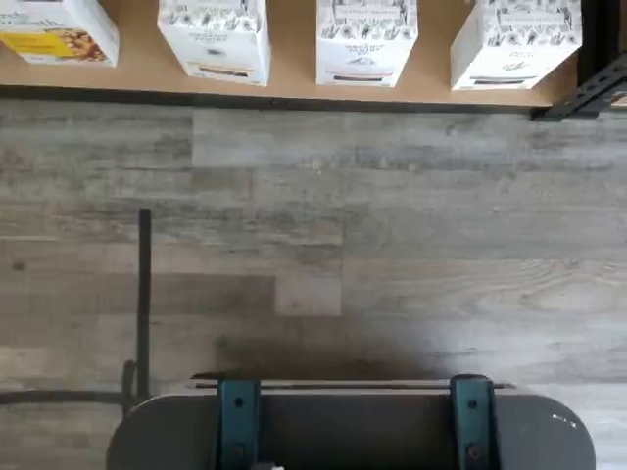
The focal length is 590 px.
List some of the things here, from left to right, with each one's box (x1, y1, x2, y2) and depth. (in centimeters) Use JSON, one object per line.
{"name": "white food box", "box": [0, 0, 120, 67], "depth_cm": 76.8}
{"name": "white food box", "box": [158, 0, 271, 86], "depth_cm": 73.7}
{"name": "white food box", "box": [316, 0, 418, 87], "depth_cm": 72.3}
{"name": "white food box", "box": [451, 0, 583, 90], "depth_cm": 71.8}

